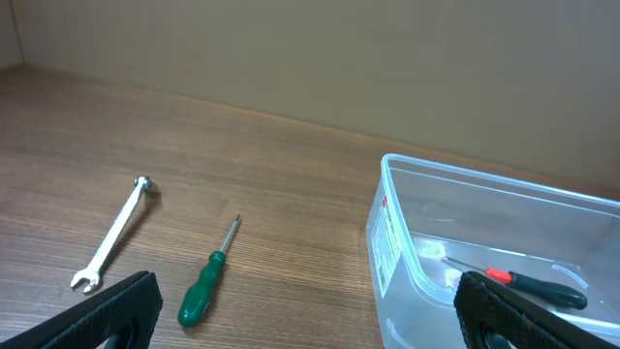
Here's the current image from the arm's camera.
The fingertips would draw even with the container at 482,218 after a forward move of 9.6 inches.
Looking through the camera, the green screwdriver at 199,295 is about 9.8 inches away.
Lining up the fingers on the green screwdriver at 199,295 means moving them 3.5 inches left and 4.8 inches down.
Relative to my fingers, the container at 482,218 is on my right.
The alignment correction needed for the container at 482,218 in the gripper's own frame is 8.1 inches right and 5.5 inches down.
